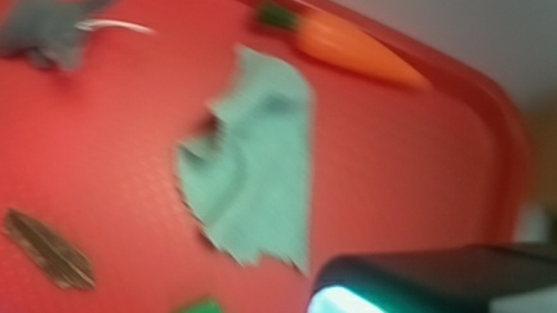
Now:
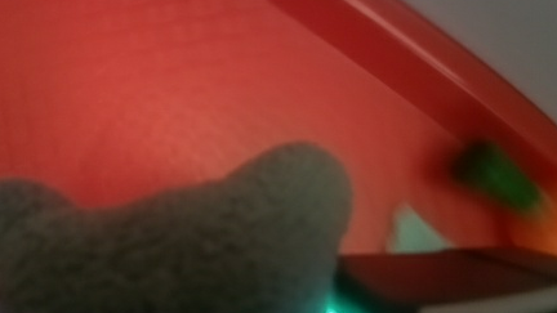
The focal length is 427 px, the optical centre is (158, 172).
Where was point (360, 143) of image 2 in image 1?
[208, 21]
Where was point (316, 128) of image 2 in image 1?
[185, 18]
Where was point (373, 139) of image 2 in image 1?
[214, 18]
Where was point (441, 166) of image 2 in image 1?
[251, 23]
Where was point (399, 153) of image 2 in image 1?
[228, 22]
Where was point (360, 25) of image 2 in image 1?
out of view
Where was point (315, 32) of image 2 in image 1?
out of view
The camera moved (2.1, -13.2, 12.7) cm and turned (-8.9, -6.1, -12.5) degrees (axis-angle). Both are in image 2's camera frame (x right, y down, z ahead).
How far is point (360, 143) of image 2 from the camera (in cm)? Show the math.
Same point in image 1: (208, 21)
Lens distortion: small
With the camera's turn undone = (208, 21) rotated by (8.9, 6.1, 12.5) degrees = (302, -41)
Shift in y = -41 - 143 = -184 px
Pixels from centre = -41 - 172 = -213 px
Depth = (focal length * move down - pixels from centre * move ahead) / shift = (427 * (-13.2) - (-213) * 12.7) / (-184) = (-5636.4 - (-2705.1)) / (-184) = -2931.3 / (-184) = 15.9 cm
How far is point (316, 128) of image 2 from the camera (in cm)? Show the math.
Same point in image 1: (185, 18)
Lens distortion: small
With the camera's turn undone = (185, 18) rotated by (8.9, 6.1, 12.5) degrees = (278, -49)
Shift in y = -49 - 128 = -177 px
Pixels from centre = -49 - 172 = -221 px
Depth = (focal length * move down - pixels from centre * move ahead) / shift = (427 * (-13.2) - (-221) * 12.7) / (-177) = (-5636.4 - (-2806.7)) / (-177) = -2829.7 / (-177) = 16.0 cm
